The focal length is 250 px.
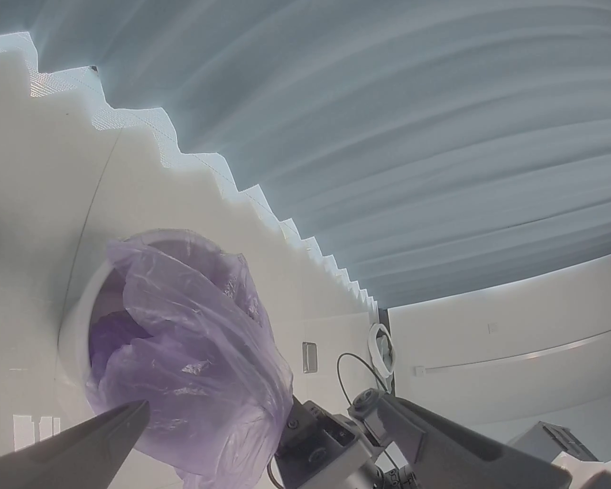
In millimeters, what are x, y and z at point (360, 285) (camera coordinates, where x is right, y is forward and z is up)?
(368, 1615, -261)

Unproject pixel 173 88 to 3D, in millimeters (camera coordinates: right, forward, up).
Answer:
(-276, 462, 363)

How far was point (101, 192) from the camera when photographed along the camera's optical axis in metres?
0.364

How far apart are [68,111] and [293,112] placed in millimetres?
502

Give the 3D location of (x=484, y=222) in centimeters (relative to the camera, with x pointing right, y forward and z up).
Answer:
(74.9, 94.6, 11.2)

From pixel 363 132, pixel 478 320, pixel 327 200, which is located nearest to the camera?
pixel 363 132

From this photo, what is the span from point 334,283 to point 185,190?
0.940m

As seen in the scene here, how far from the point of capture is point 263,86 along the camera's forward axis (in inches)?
17.85

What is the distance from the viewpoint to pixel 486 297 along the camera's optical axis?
5.832ft

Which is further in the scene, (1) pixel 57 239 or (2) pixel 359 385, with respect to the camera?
(2) pixel 359 385

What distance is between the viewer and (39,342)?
0.201 meters

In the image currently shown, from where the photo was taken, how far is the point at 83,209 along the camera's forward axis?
0.324 meters

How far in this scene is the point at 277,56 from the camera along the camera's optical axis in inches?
16.78

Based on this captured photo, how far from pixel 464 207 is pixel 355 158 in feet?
1.595

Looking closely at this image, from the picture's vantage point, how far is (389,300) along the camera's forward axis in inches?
76.52

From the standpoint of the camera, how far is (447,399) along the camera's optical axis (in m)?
1.634

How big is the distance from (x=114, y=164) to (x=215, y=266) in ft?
1.236

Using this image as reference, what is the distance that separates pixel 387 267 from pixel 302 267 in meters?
0.537

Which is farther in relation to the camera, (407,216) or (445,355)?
(445,355)

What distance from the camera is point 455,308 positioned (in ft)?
6.156

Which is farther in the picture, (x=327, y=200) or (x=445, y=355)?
(x=445, y=355)

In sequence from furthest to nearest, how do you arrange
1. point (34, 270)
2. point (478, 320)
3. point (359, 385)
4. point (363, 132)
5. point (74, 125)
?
point (478, 320), point (359, 385), point (363, 132), point (74, 125), point (34, 270)

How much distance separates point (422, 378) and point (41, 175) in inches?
94.93
